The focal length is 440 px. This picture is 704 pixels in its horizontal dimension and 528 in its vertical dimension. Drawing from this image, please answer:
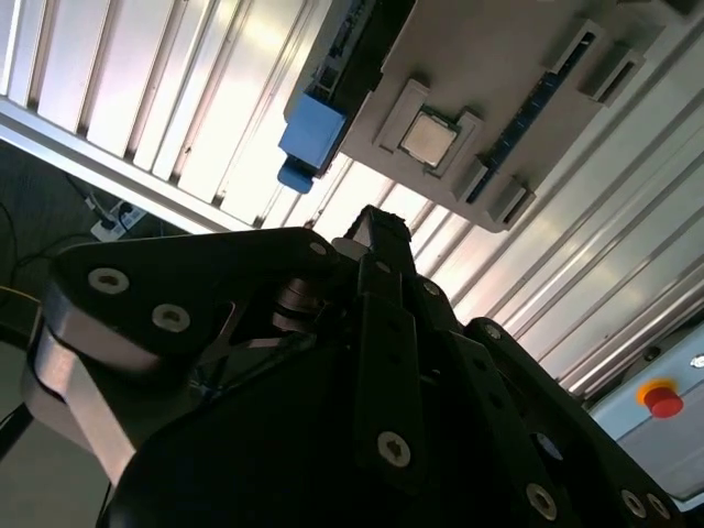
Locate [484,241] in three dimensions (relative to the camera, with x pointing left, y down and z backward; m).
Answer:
(-0.120, -0.017, -0.391)

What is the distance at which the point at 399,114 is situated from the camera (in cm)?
32.3

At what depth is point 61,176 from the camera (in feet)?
4.140

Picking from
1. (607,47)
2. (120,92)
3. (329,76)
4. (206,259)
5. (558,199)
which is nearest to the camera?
(206,259)

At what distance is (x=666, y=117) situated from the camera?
0.330 metres

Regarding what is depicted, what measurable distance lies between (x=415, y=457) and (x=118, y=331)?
0.168 feet

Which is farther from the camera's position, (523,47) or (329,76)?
(523,47)

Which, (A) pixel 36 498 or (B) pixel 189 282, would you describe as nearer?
(B) pixel 189 282

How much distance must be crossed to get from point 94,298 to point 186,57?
1.009 ft

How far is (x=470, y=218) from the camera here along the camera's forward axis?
0.372m

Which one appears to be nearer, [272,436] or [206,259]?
[272,436]

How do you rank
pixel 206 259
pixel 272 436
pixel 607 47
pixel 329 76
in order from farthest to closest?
pixel 607 47 > pixel 329 76 > pixel 206 259 > pixel 272 436

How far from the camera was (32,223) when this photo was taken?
1343mm

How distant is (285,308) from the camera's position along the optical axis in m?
0.114

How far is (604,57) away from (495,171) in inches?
4.16

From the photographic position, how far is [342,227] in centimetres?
39.0

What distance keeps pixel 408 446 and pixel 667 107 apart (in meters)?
0.375

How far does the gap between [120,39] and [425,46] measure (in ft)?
0.733

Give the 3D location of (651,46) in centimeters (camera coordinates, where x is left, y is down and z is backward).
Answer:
(-21.4, -15.2, -30.6)

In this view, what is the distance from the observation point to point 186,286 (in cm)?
8.5

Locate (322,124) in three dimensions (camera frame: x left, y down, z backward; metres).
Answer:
(0.012, -0.058, -0.186)

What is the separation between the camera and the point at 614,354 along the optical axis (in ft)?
1.478

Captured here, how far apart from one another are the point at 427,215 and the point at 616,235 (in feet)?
0.556
